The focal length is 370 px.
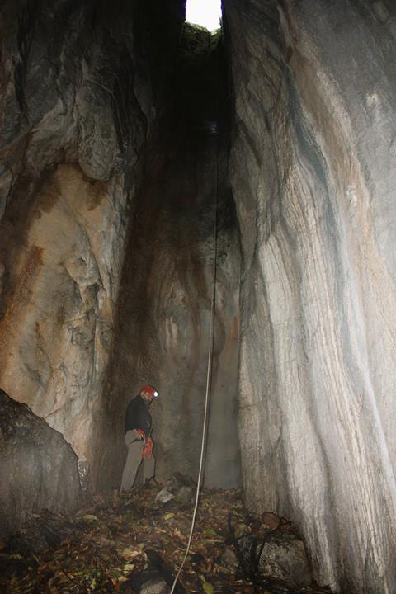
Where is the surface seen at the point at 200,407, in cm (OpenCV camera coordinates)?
(5, 259, 861)

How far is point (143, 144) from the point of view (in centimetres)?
977

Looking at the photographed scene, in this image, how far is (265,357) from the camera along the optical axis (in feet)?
20.6

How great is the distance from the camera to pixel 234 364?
867 centimetres

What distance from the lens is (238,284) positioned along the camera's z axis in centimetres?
904

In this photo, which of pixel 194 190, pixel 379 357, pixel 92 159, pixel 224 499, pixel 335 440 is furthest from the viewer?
pixel 194 190

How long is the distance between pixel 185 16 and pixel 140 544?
1832 cm

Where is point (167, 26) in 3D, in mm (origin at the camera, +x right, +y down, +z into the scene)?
(-1074, -9636, 13039)

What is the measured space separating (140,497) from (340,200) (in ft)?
19.4

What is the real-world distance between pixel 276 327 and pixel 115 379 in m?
3.77

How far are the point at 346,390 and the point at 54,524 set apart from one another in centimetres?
424

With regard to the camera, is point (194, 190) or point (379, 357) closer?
point (379, 357)

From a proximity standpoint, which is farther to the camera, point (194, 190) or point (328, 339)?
point (194, 190)

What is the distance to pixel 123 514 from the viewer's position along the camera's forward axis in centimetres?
580

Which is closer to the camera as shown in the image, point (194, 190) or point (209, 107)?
point (194, 190)

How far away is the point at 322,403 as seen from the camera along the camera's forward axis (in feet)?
14.8

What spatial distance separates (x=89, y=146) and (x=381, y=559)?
839 centimetres

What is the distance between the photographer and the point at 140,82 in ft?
33.2

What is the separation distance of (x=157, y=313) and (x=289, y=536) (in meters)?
5.64

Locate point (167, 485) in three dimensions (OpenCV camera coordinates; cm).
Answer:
(-56, 351, 681)

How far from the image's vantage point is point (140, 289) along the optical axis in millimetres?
8961

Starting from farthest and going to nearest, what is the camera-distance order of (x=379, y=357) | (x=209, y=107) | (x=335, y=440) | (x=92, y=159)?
(x=209, y=107) > (x=92, y=159) > (x=335, y=440) > (x=379, y=357)

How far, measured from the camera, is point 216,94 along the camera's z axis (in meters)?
14.2
